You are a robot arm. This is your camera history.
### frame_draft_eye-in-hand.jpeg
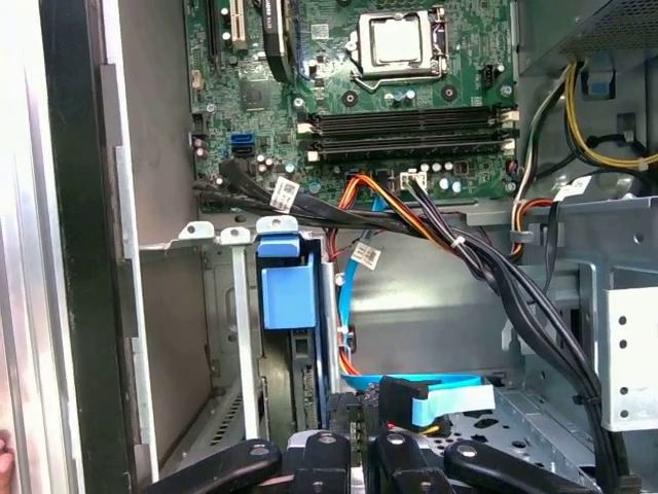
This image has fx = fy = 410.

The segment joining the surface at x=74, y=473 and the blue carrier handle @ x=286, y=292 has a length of 0.31 m.
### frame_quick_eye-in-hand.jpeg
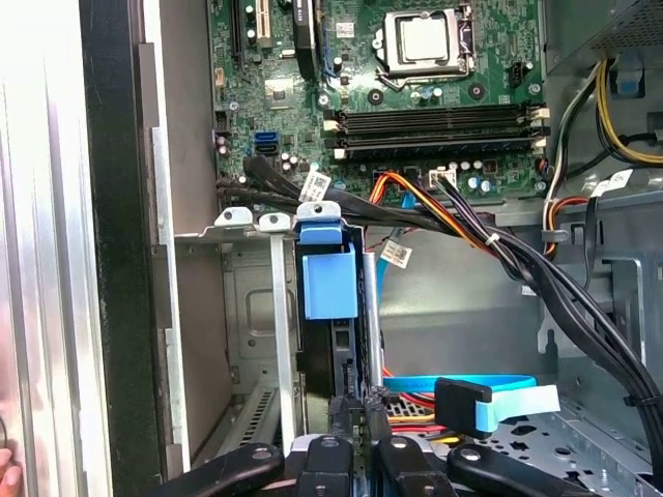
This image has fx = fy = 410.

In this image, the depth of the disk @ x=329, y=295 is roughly 0.16 m.
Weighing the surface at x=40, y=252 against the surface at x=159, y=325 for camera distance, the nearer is the surface at x=159, y=325.
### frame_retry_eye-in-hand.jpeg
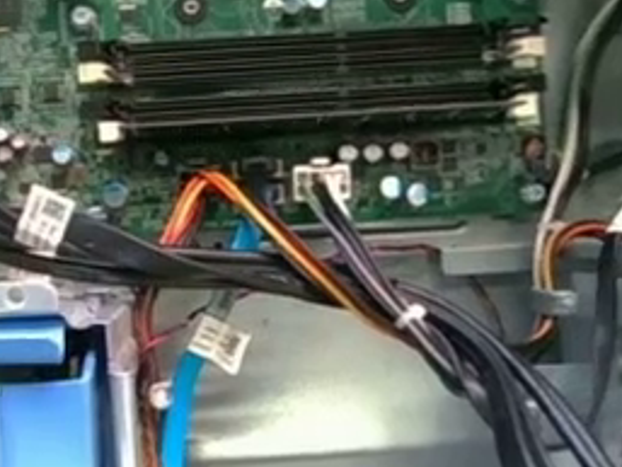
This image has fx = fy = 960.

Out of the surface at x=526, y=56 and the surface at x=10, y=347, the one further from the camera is the surface at x=526, y=56.
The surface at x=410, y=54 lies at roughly 0.35 m from the camera.
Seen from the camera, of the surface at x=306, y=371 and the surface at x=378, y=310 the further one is the surface at x=306, y=371.
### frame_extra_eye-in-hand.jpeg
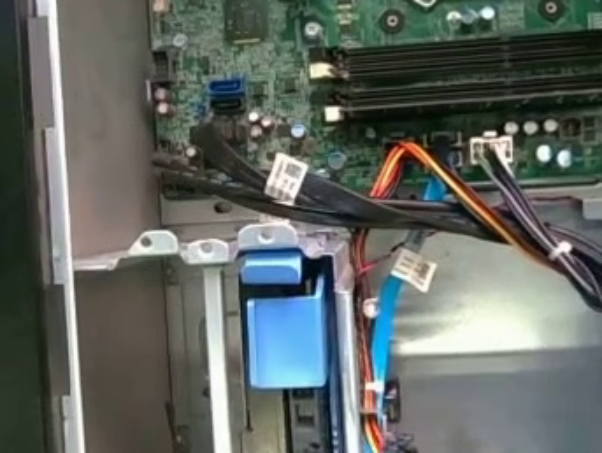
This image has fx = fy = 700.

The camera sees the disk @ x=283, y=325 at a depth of 0.20 m.
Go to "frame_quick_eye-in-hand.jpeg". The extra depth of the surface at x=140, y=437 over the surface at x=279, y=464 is 0.04 m.
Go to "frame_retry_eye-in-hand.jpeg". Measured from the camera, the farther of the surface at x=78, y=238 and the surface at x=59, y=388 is the surface at x=78, y=238.
